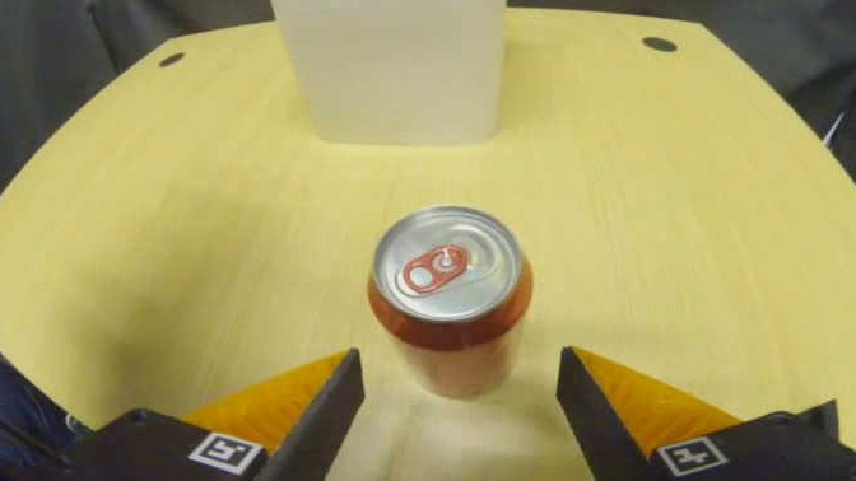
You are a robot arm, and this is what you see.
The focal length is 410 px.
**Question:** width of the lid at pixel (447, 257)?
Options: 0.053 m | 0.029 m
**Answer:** 0.053 m

